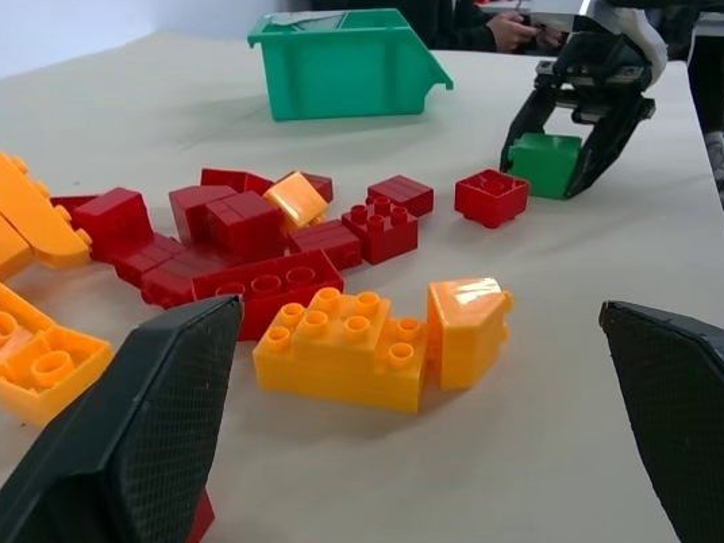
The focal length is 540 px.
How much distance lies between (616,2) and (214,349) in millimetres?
321

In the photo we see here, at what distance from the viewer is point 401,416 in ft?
0.64

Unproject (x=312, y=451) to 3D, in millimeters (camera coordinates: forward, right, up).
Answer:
(181, -17, -62)

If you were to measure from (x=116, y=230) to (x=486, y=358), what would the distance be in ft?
0.68

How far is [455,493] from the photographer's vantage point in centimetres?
16.4

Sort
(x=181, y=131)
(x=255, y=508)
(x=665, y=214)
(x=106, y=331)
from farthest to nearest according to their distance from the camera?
(x=181, y=131) > (x=665, y=214) > (x=106, y=331) > (x=255, y=508)

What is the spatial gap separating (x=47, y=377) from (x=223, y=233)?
107 millimetres

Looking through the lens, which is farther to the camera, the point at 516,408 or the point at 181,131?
the point at 181,131

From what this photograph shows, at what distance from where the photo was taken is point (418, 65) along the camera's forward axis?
472 millimetres

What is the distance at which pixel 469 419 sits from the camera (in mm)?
191

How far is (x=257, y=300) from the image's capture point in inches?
8.80

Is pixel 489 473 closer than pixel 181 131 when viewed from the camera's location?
Yes

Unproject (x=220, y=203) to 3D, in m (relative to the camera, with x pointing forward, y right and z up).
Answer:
(0.282, -0.074, 0.036)

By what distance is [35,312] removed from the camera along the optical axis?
0.736 ft

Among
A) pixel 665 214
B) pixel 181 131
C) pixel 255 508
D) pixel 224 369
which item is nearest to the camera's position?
pixel 224 369

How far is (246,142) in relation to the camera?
1.528 ft

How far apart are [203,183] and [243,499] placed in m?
0.21

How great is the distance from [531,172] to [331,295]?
196 millimetres

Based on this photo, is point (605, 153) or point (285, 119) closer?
point (605, 153)

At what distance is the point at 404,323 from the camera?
207 millimetres

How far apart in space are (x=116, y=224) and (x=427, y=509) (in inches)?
8.78

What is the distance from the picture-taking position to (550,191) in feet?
1.13

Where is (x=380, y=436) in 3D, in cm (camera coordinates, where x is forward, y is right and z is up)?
(18.6, 0.6, -5.8)
